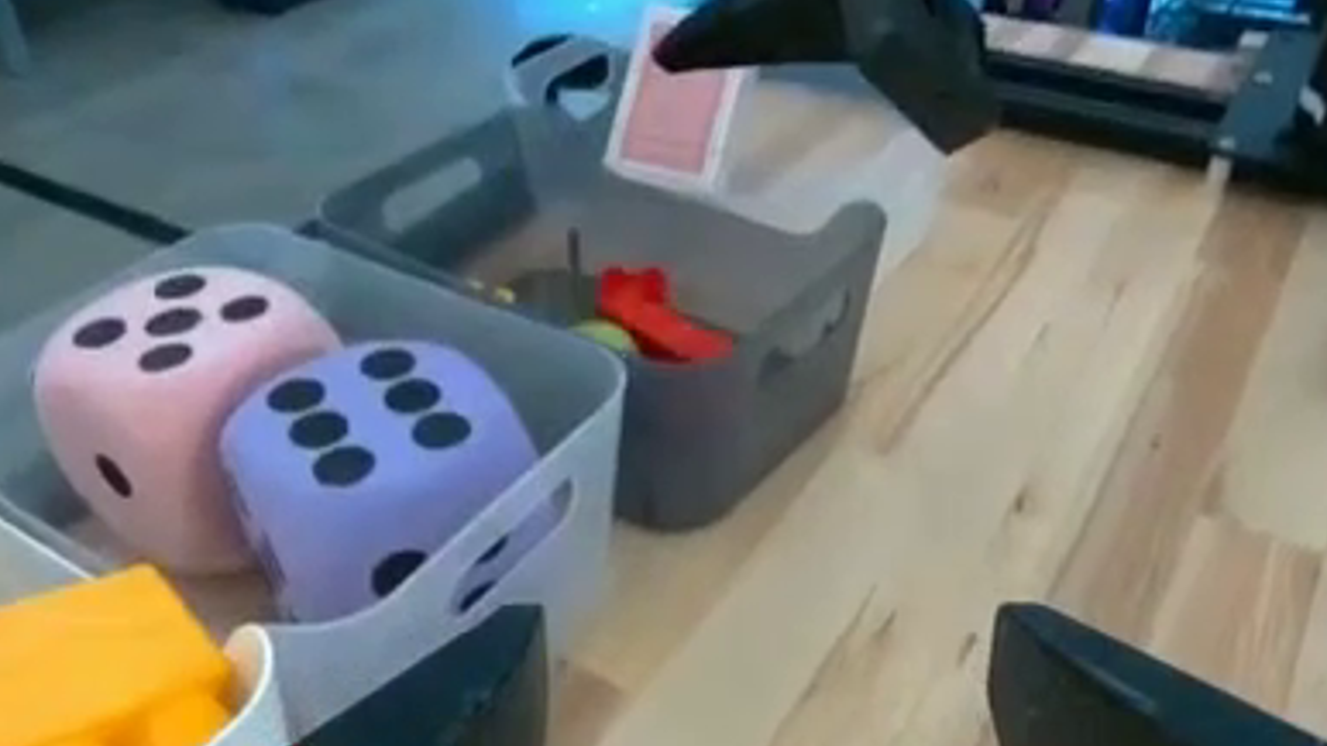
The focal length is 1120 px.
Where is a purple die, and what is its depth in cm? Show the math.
Pixel: (376, 455)
Edges: (248, 528), (506, 398)
Size in the image = sqrt((506 - 248)^2 + (528 - 398)^2) = 289 px
Physical size: about 8.0 cm
Distance = focal length * physical size / size in the image = 1120 * 8.0 / 289 = 31.0 cm
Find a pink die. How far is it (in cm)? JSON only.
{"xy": [170, 383], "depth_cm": 33.9}
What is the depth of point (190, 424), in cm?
34.0
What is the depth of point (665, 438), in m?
0.378
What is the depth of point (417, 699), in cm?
8.2
